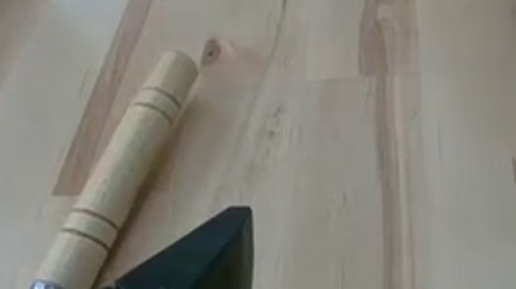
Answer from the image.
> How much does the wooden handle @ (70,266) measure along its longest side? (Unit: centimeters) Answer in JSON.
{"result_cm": 9.0}
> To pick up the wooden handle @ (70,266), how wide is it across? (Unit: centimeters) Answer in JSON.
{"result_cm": 1.5}
